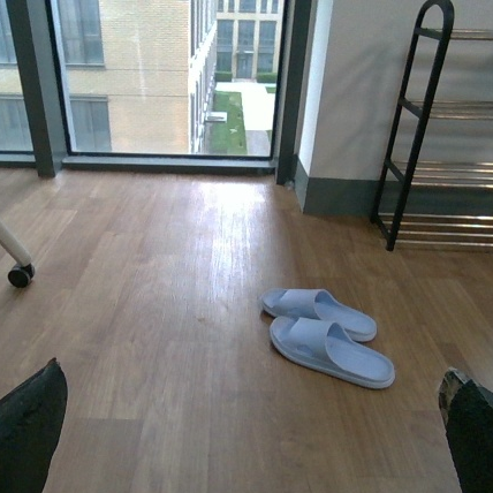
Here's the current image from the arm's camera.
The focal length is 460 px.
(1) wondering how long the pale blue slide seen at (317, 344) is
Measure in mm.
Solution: Around 229 millimetres.
